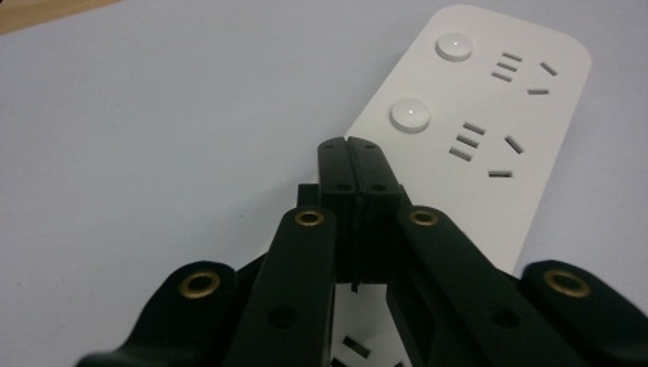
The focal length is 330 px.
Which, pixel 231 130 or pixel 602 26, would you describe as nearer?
pixel 231 130

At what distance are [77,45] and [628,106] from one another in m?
0.306

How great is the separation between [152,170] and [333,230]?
4.72 inches

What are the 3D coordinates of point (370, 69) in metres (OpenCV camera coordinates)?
(0.025, -0.062, 0.179)

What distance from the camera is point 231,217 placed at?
0.142 meters

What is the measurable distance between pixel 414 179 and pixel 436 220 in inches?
1.47

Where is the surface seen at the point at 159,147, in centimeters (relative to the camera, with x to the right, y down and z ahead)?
(-8.0, -1.8, 16.2)

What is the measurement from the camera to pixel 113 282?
132 millimetres

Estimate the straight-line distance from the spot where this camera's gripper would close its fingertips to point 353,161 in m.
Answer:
0.013

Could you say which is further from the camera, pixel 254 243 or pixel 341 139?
pixel 254 243

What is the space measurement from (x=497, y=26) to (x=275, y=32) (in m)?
0.119

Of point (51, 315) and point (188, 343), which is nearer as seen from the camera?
point (188, 343)

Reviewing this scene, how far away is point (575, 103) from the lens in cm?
12.2

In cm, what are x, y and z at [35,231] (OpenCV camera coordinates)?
(-12.7, 2.1, 14.5)

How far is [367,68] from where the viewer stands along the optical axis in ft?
0.589

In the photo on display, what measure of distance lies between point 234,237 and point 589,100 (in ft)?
0.607

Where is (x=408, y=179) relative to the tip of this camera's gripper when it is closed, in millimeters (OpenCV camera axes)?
(24, 3, 3)

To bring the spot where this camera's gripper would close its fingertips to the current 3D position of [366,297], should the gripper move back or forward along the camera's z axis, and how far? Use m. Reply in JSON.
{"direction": "back", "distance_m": 0.024}

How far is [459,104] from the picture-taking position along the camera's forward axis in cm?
12.4

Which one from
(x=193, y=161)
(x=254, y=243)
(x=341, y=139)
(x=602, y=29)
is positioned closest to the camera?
(x=341, y=139)

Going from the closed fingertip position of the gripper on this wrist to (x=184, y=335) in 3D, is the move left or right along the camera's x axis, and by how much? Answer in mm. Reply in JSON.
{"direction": "left", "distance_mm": 26}

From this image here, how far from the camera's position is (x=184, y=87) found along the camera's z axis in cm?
17.9

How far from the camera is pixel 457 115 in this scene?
12.2cm

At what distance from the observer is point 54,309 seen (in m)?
0.129

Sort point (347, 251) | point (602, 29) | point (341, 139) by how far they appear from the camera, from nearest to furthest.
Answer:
point (347, 251) → point (341, 139) → point (602, 29)

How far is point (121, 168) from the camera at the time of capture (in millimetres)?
157

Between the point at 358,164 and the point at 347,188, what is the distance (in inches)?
0.49
